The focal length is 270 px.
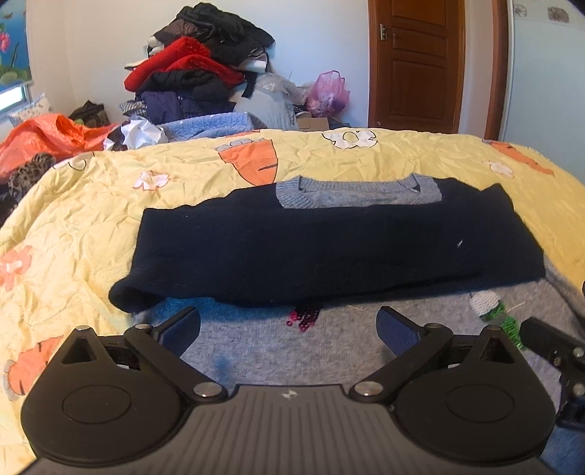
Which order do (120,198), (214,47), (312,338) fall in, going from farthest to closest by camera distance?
(214,47) > (120,198) > (312,338)

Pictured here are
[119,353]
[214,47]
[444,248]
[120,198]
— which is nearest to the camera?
[119,353]

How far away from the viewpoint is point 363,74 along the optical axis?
72.74 inches

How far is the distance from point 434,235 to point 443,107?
96.90 inches

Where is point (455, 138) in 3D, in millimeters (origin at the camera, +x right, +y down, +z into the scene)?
(362, -228, 484)

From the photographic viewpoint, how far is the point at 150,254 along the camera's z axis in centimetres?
23.1

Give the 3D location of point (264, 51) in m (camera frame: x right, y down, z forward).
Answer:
(-0.180, -1.404, 1.641)

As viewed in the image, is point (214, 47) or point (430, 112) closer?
point (214, 47)

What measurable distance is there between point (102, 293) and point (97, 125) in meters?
2.359

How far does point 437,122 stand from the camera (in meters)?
2.048

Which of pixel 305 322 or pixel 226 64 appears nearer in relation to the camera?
pixel 305 322

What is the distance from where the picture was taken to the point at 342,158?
384mm

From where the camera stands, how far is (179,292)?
0.176 m

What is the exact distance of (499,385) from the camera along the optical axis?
1.89 inches

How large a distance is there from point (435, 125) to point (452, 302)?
8.188 ft

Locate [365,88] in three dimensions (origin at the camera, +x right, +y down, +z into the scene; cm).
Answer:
(62.8, -126.3, 192.6)

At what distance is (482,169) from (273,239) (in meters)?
0.389

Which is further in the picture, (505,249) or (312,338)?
(505,249)

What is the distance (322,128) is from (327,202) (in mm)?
1601

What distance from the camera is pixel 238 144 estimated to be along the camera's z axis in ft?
1.525

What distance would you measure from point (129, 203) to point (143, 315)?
20.5 cm

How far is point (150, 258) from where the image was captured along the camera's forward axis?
0.739ft

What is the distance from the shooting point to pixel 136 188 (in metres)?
0.345
